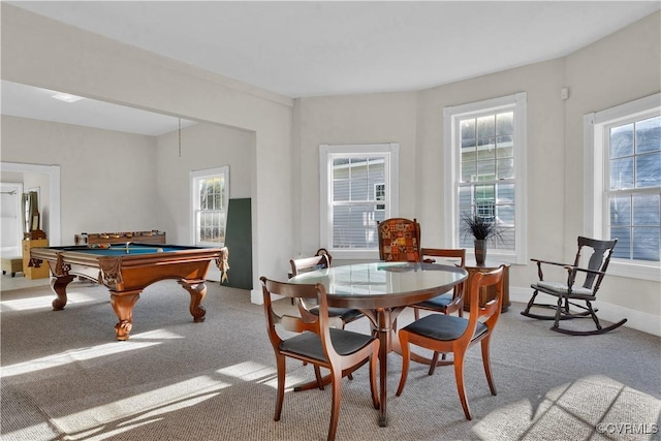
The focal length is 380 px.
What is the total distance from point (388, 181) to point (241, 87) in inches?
96.7

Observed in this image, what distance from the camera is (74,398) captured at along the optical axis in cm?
259

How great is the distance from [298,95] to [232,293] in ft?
10.6

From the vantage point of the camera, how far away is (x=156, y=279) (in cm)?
400

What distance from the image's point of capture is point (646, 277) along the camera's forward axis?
373 cm

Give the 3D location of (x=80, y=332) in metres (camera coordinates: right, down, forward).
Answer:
(-2.70, 1.20, 4.08)

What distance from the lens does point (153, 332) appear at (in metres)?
4.08

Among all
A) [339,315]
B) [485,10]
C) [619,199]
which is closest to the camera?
[339,315]

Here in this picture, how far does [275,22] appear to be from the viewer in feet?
11.7

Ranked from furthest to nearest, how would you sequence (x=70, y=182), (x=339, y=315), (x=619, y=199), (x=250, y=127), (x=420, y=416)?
(x=70, y=182)
(x=250, y=127)
(x=619, y=199)
(x=339, y=315)
(x=420, y=416)

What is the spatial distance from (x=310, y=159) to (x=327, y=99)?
94 cm

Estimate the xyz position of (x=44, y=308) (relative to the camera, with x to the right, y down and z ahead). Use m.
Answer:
(-3.89, 1.20, 5.16)

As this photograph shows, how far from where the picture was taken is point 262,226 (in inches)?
215

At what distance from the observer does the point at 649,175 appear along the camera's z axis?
3838mm

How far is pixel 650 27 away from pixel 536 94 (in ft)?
4.10

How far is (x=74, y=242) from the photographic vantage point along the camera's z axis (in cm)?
716

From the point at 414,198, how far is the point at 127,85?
12.7 feet

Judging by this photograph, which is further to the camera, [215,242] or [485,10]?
[215,242]

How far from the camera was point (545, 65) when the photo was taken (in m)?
4.67

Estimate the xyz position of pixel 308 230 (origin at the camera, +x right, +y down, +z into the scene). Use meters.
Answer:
(-0.34, 0.16, 5.82)

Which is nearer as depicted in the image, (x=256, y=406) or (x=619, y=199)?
(x=256, y=406)

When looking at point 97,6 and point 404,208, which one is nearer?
point 97,6

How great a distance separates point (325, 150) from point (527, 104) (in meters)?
2.75
